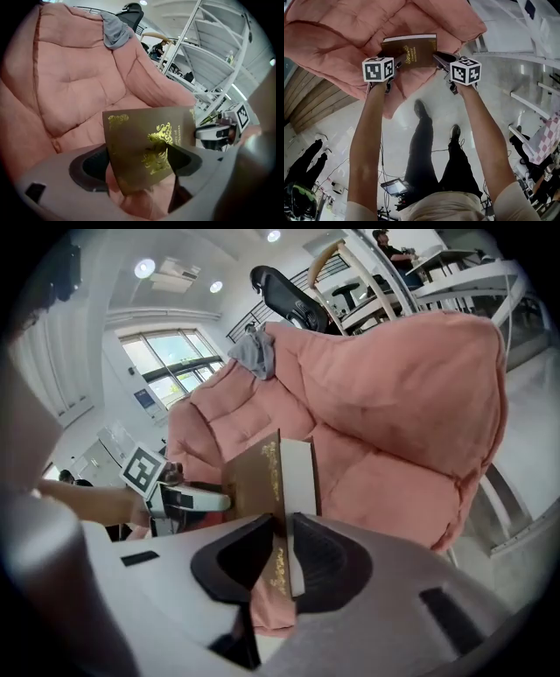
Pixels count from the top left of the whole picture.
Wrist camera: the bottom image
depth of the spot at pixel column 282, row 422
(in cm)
approximately 43.8 cm
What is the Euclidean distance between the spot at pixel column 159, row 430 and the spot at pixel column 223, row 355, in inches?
approximately 164.8 in
